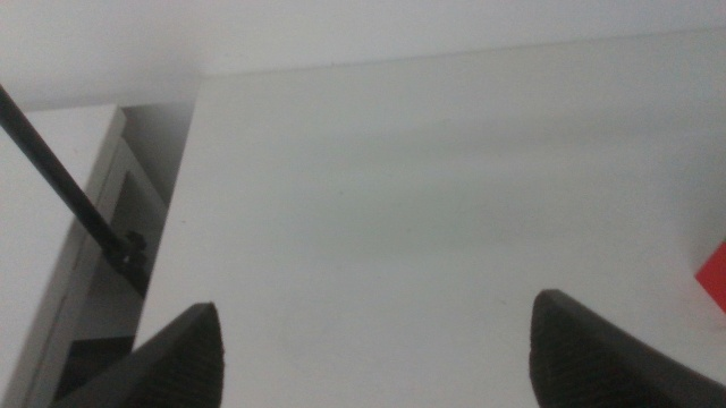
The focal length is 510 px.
In the left-right direction, how far is the red cube from the fingers? Answer: Just about 268 millimeters to the right.
how far do the fingers have to go forward to get to the red cube Answer: Something like 255 millimeters.
